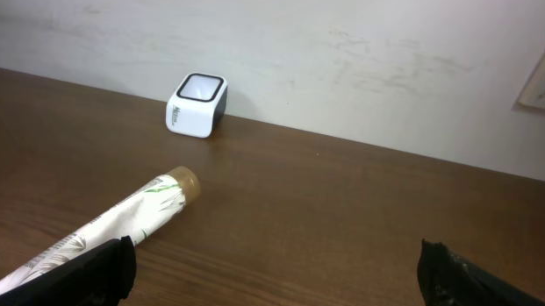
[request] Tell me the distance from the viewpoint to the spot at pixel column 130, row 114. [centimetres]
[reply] 58.0 centimetres
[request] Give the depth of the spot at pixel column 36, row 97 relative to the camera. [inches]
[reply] 23.3 inches
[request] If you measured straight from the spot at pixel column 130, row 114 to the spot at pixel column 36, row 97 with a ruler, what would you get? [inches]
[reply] 8.3 inches
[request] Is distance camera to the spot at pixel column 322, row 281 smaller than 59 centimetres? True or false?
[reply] true
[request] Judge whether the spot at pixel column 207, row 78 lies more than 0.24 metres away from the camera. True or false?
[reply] true
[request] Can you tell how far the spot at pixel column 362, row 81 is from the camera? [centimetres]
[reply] 56.2 centimetres
